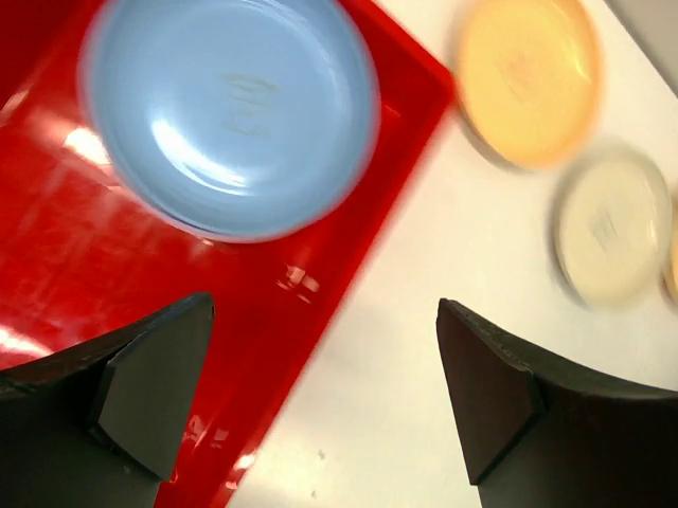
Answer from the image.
> Estimate depth: the blue plate at [228, 111]. I need it in cm. A rough figure will do. Digits only.
31
> If you measured straight from pixel [284, 262] to the blue plate at [228, 111] with a ruler, what would you get? I need it in cm. A rough figure will do. Digits only.
14
> Straight-line distance, pixel [23, 54] to pixel [179, 203]? I need it in cm. A rough figure will do. Digits only.
14
